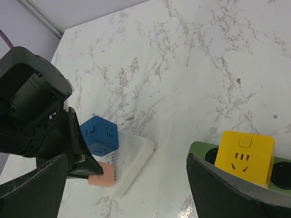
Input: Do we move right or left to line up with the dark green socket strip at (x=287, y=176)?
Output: Right
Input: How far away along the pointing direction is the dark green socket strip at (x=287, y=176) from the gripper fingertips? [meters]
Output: 0.051 m
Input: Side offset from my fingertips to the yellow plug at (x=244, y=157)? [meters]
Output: 0.143 m to the right
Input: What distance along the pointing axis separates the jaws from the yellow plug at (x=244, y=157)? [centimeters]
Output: 6.0 cm
